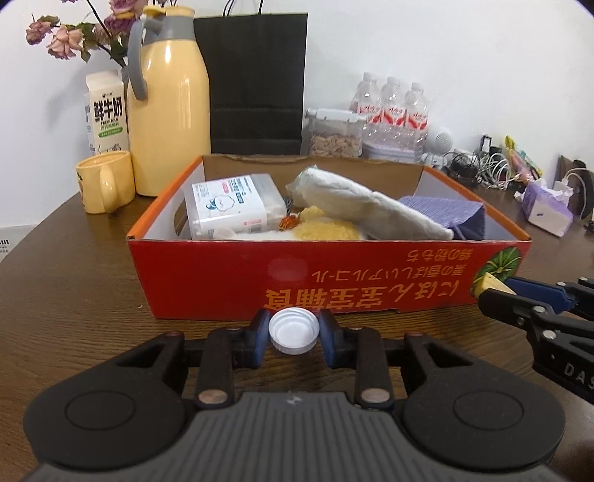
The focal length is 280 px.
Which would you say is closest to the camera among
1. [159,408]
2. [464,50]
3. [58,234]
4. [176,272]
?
[159,408]

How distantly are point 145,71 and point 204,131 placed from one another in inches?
5.68

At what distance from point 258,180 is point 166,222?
0.095m

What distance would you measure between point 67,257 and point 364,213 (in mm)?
328

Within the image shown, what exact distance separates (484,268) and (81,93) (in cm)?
87.3

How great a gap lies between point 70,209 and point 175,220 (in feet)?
1.015

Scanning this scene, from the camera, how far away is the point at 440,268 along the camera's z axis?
0.608 ft

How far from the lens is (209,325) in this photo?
0.626ft

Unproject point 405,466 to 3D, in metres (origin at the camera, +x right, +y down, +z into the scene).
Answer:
(0.020, 0.040, 0.036)

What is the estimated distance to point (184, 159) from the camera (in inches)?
15.28

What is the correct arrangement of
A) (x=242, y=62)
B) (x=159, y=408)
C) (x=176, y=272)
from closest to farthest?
1. (x=159, y=408)
2. (x=176, y=272)
3. (x=242, y=62)

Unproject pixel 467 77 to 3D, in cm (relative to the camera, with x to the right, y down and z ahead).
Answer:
(48.2, -47.9, 55.7)

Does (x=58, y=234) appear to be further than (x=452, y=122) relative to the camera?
No

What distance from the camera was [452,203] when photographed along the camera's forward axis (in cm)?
24.0

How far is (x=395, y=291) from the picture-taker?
0.193m

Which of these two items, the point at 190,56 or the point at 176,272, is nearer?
the point at 176,272

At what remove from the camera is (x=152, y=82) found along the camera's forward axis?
1.004ft

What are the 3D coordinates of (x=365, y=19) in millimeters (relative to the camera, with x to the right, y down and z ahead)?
(166, -546, 477)

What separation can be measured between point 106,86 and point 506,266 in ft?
2.124

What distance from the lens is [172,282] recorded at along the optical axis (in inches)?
6.65

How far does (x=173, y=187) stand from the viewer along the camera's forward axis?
23.3cm

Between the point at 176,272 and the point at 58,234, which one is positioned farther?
the point at 58,234

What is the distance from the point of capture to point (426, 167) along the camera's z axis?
372 mm
